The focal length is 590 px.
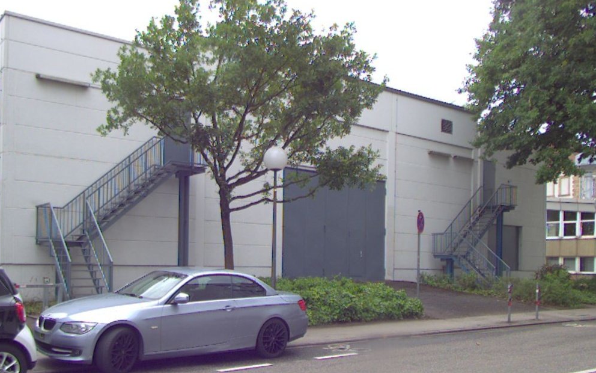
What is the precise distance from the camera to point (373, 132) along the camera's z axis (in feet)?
85.8

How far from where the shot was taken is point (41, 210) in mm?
16220

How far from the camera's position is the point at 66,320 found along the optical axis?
7515mm

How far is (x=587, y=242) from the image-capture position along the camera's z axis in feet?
148

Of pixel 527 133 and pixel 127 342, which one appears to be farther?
pixel 527 133

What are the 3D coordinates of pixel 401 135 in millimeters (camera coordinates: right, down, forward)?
(4452, -2079, 27301)

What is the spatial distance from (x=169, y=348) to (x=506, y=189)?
2740 cm

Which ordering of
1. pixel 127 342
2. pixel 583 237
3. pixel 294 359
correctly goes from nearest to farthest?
pixel 127 342 < pixel 294 359 < pixel 583 237

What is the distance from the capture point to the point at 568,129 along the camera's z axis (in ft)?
87.9

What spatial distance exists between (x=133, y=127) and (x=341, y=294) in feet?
28.0

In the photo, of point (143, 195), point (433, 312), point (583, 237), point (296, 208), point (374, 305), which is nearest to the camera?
point (374, 305)

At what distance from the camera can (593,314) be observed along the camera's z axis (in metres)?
18.1

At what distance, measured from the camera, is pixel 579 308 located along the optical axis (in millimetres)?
19018

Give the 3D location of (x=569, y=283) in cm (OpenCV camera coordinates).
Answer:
(964, 340, 2219)

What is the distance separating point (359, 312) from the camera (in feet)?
48.1

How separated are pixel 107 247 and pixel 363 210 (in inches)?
464

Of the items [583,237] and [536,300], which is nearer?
[536,300]

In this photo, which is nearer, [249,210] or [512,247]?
[249,210]

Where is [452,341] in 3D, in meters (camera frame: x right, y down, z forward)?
(2.85, 2.77, 11.14)

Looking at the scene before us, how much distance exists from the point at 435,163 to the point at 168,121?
56.3 ft

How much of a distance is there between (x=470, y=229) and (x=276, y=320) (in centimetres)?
1954

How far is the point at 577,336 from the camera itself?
12.2 metres

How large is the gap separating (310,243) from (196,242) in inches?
210
